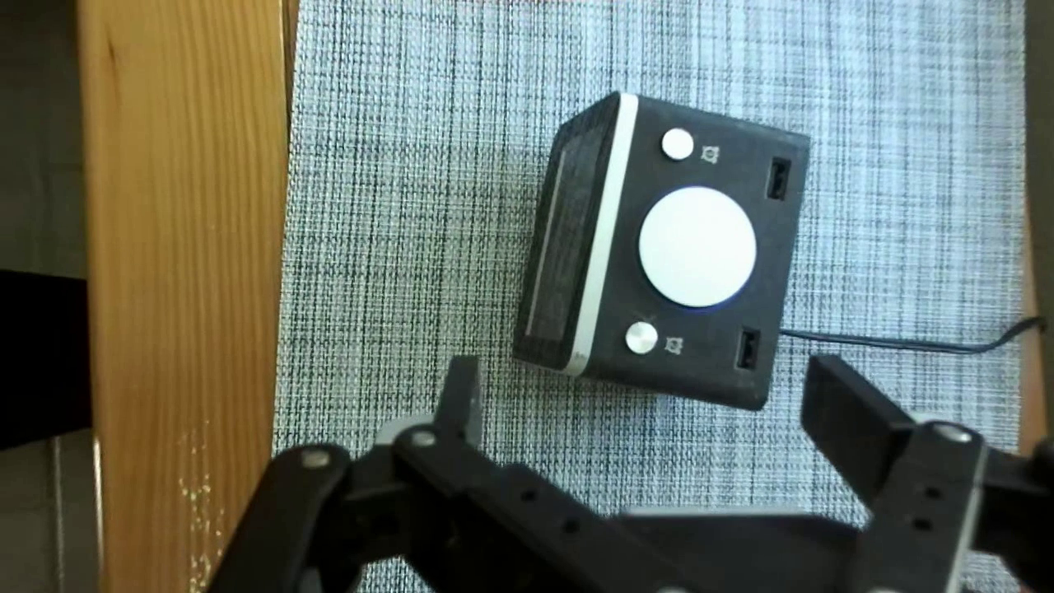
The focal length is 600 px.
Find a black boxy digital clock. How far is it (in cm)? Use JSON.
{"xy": [659, 246], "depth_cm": 20.0}
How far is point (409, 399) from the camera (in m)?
0.258
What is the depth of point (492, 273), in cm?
26.4
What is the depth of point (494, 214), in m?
0.265
